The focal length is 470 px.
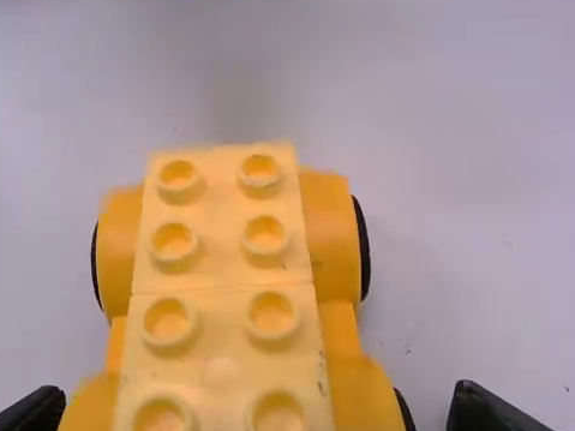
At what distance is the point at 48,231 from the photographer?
141 millimetres

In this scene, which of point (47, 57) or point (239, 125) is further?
point (47, 57)

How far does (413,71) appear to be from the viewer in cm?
19.3

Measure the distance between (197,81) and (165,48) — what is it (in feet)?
0.102

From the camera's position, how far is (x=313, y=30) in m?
0.215

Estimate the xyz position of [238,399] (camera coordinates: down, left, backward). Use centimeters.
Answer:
(2.7, 0.7, -6.8)

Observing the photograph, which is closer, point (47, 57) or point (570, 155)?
point (570, 155)

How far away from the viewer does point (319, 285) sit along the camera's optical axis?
98mm

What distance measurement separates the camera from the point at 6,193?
0.496 feet

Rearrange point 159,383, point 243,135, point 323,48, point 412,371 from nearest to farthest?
point 159,383 → point 412,371 → point 243,135 → point 323,48

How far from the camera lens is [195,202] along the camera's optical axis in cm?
9.3

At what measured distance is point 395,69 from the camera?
0.194 meters

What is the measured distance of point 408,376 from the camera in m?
0.112

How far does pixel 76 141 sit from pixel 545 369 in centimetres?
16.2

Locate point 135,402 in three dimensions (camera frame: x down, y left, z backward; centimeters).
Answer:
(2.8, 2.3, -6.7)

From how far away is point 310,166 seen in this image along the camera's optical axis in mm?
158

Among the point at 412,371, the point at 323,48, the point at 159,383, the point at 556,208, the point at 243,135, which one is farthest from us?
the point at 323,48

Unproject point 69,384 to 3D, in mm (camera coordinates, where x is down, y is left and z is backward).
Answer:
(41, 53, -109)

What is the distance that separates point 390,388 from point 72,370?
0.078m

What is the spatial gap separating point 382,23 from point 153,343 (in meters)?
0.191

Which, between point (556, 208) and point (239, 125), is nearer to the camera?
point (556, 208)

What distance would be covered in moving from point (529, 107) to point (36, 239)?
0.175 meters
